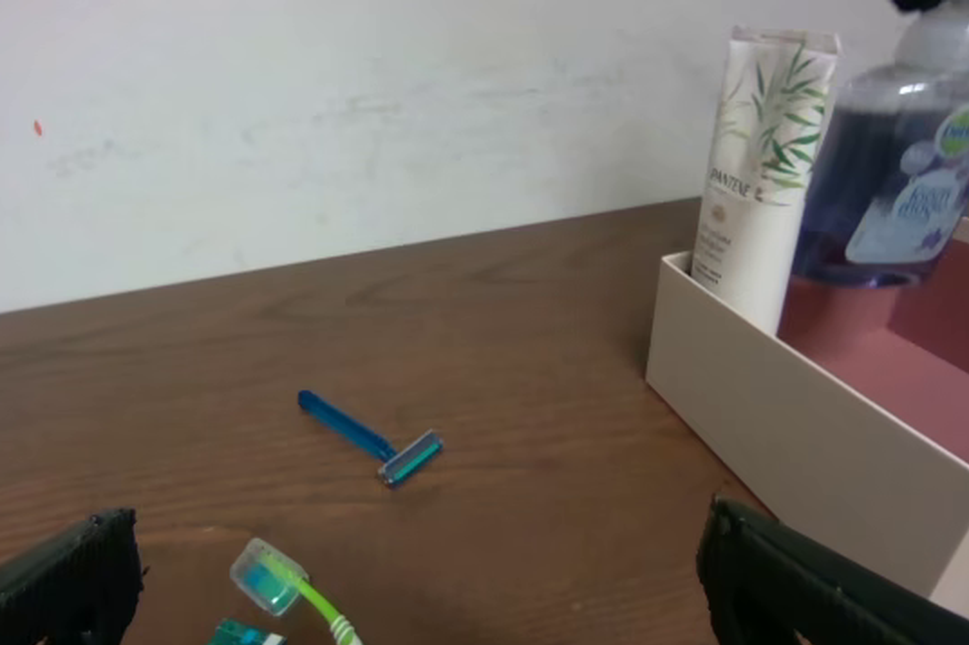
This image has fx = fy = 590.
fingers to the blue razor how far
About 24.6 centimeters

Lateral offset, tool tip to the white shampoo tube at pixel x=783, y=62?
Right: 16.6 centimeters

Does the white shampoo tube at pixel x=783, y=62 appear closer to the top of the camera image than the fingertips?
Yes

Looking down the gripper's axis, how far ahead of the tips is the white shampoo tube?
About 21.2 centimeters

